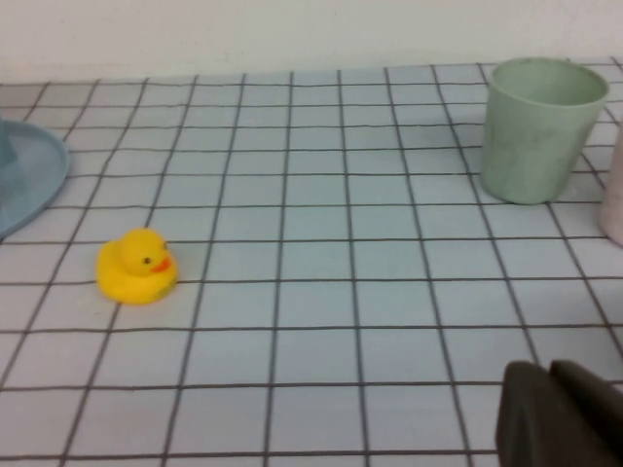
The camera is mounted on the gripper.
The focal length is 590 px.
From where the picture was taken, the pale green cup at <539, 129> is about 35.7 centimeters away.
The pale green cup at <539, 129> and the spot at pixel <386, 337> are 15.9 centimeters apart.
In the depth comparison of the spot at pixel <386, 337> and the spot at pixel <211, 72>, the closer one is the spot at pixel <386, 337>.
